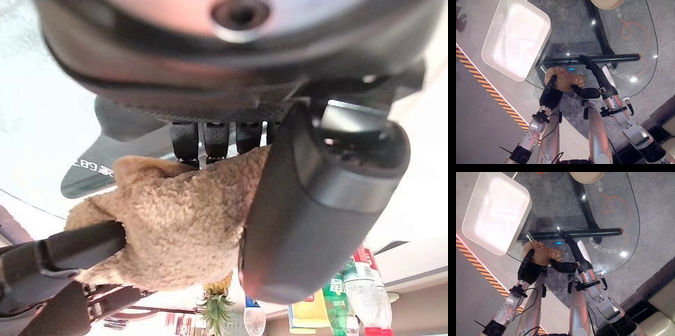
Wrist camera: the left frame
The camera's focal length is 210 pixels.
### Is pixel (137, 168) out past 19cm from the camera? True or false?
false

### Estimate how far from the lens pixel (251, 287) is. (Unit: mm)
about 91mm

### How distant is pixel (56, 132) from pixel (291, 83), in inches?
about 15.8in

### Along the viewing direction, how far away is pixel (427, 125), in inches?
about 11.3in

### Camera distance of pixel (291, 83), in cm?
about 6.1cm

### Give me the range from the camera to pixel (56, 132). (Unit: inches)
about 13.1in

